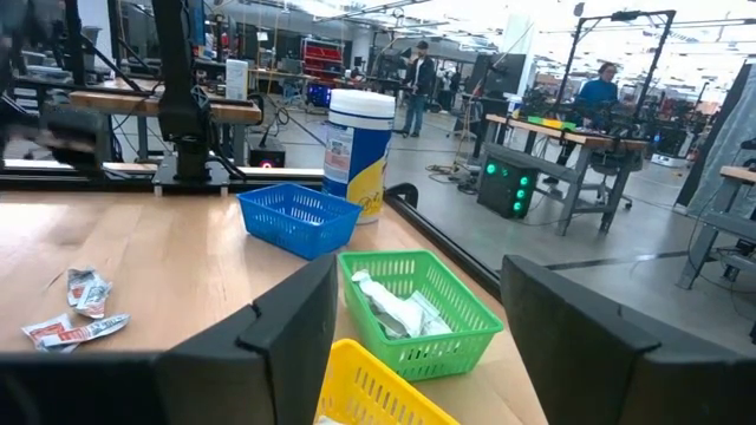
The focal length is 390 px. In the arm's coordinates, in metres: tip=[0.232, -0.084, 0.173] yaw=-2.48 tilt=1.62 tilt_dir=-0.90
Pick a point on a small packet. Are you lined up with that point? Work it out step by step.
Small packet: at (100, 328)
Spot straight below the gripper: below the picture
Error right in the picture ≈ -0.236 m
Error up in the picture ≈ 0.199 m
Picture right, in the arm's axes = (cos(yaw), sin(yaw)) = (cos(-2.48), sin(-2.48)) = (-0.789, -0.614)
Picture up, in the arm's axes = (-sin(yaw), cos(yaw)) = (0.614, -0.789)
Move = error right × picture right + error up × picture up = -0.236 × (-0.789, -0.614) + 0.199 × (0.614, -0.789) = (0.308, -0.012) m
Target = tip + move = (0.232, -0.084) + (0.308, -0.012) = (0.540, -0.096) m
Distance to move = √(0.308² + (-0.012)²) = 0.308 m
Lined up (within 0.02 m)? 0.308 ≥ 0.02, so no
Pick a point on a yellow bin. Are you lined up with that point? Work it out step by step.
Yellow bin: at (369, 396)
Spot straight below the gripper: below the picture
Error right in the picture ≈ 0.006 m
Error up in the picture ≈ 0.120 m
Picture right, in the arm's axes = (cos(yaw), sin(yaw)) = (cos(-2.48), sin(-2.48)) = (-0.789, -0.614)
Picture up, in the arm's axes = (-sin(yaw), cos(yaw)) = (0.614, -0.789)
Move = error right × picture right + error up × picture up = 0.006 × (-0.789, -0.614) + 0.120 × (0.614, -0.789) = (0.069, -0.098) m
Target = tip + move = (0.232, -0.084) + (0.069, -0.098) = (0.301, -0.182) m
Distance to move = √(0.069² + (-0.098)²) = 0.120 m
Lined up (within 0.02 m)? 0.120 ≥ 0.02, so no
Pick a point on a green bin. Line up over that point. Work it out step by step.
Green bin: at (423, 358)
Spot straight below the gripper: below the picture
Error right in the picture ≈ 0.055 m
Error up in the picture ≈ 0.184 m
Picture right, in the arm's axes = (cos(yaw), sin(yaw)) = (cos(-2.48), sin(-2.48)) = (-0.789, -0.614)
Picture up, in the arm's axes = (-sin(yaw), cos(yaw)) = (0.614, -0.789)
Move = error right × picture right + error up × picture up = 0.055 × (-0.789, -0.614) + 0.184 × (0.614, -0.789) = (0.070, -0.179) m
Target = tip + move = (0.232, -0.084) + (0.070, -0.179) = (0.302, -0.263) m
Distance to move = √(0.070² + (-0.179)²) = 0.192 m
Lined up already (within 0.02 m)? 0.192 ≥ 0.02, so no
